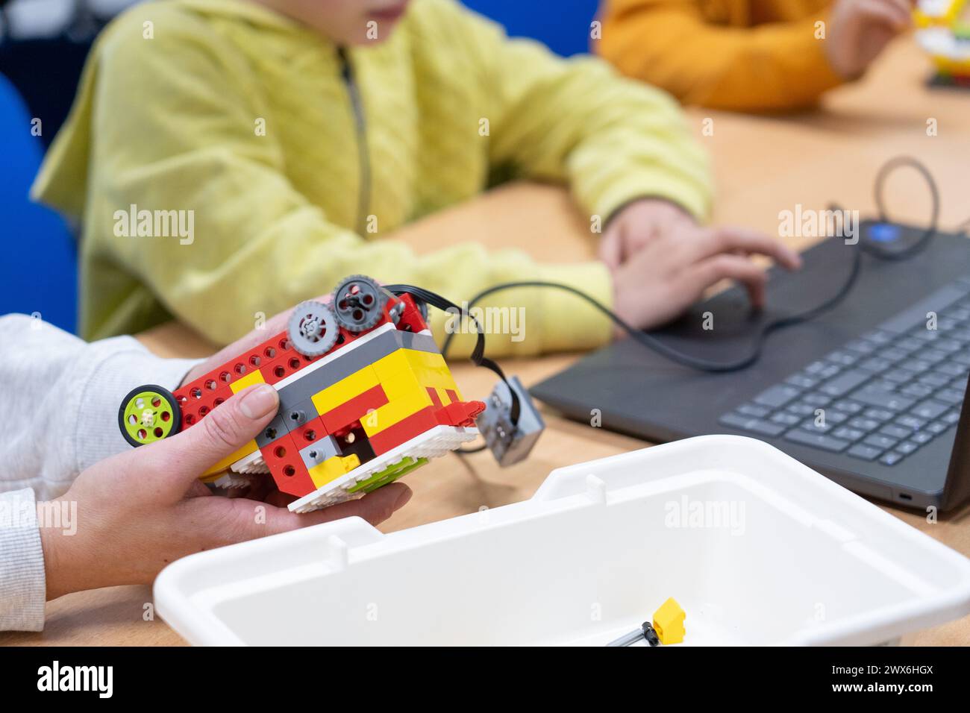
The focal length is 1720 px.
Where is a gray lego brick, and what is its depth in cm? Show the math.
Position in the image: (349, 365)
Edge pixels: (280, 397), (427, 335)
Size in the image = √((427 − 280)² + (397 − 335)²) = 160 px
True size ≈ 7.5 cm
Depth = focal length × true size ÷ size in the image = 1720 × 7.5 ÷ 160 = 80.6 cm
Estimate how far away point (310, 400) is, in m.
0.81
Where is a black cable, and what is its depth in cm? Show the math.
Position in the image: (775, 323)
Edge pixels: (442, 350), (934, 230)
Size in the image = √((934 − 442)² + (350 − 230)²) = 506 px
True size ≈ 33.1 cm
Depth = focal length × true size ÷ size in the image = 1720 × 33.1 ÷ 506 = 112.5 cm
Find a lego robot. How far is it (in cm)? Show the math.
Position in the image: (328, 400)
Edge pixels: (121, 432), (450, 379)
Size in the image = √((450 − 121)² + (432 − 379)²) = 333 px
True size ≈ 15.7 cm
Depth = focal length × true size ÷ size in the image = 1720 × 15.7 ÷ 333 = 81.1 cm
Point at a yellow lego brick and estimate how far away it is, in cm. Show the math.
Position in the image: (418, 368)
Edge pixels: (377, 360), (454, 379)
Size in the image = √((454 − 377)² + (379 − 360)²) = 79 px
True size ≈ 3.7 cm
Depth = focal length × true size ÷ size in the image = 1720 × 3.7 ÷ 79 = 80.6 cm
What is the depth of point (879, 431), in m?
0.94
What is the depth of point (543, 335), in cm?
112.4
